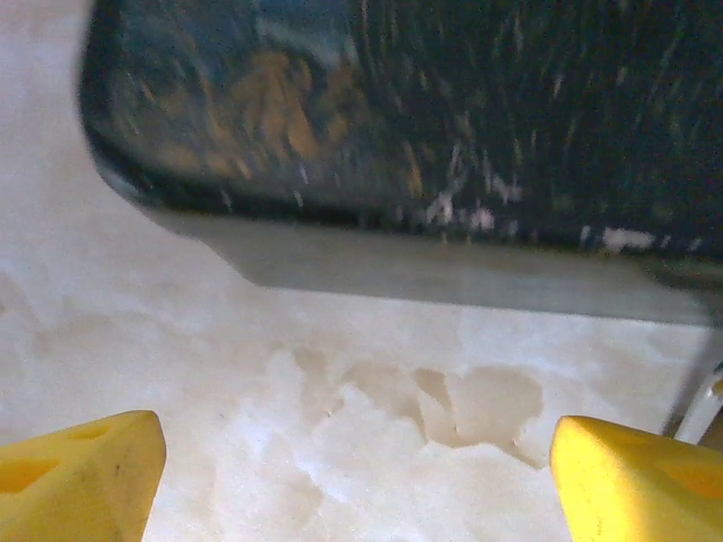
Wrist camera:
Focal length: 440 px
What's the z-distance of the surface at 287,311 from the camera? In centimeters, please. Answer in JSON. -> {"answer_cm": 13.3}
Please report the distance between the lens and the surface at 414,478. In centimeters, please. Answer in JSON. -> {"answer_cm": 12.8}
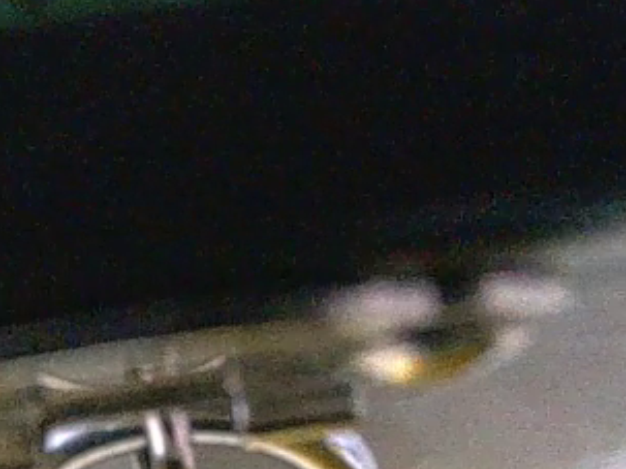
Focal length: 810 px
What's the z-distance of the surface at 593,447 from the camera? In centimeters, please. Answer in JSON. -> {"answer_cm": 10.5}
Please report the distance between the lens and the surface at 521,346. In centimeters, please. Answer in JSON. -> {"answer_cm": 10.5}
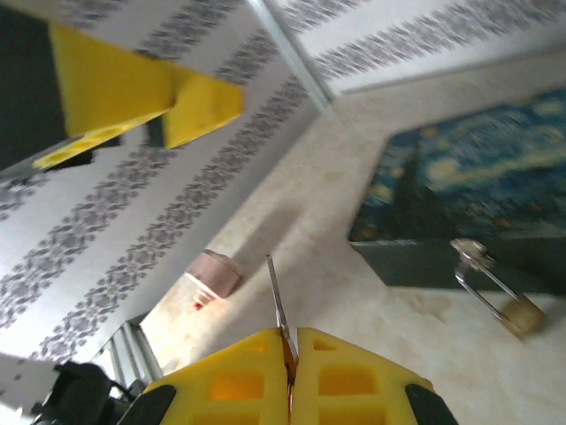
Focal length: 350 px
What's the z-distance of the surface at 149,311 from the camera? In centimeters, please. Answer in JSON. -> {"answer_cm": 76.8}
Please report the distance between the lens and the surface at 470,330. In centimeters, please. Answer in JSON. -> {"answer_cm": 30.9}
